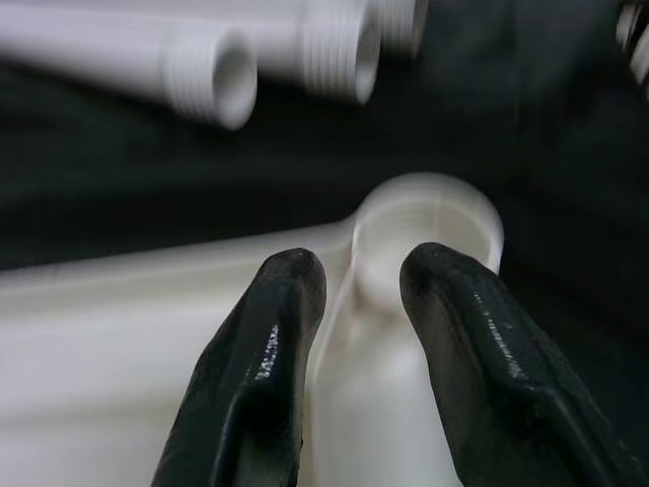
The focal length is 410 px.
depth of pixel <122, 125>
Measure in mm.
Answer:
Approximately 212 millimetres
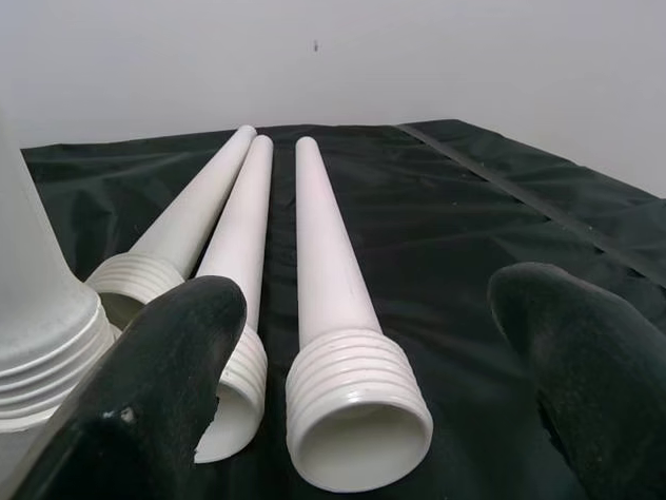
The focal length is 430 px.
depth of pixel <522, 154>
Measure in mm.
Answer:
Approximately 441 millimetres
